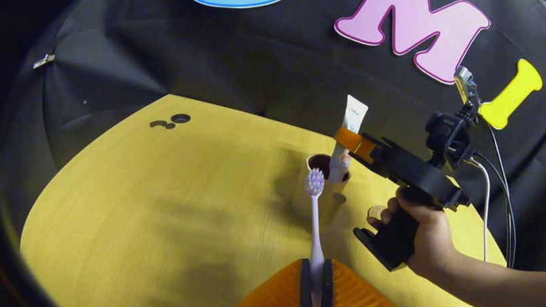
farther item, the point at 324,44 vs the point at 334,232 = The point at 324,44.
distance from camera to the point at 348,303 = 73 millimetres.
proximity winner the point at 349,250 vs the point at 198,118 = The point at 349,250.
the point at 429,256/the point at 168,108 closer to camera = The point at 429,256.
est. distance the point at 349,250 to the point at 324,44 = 471 millimetres.
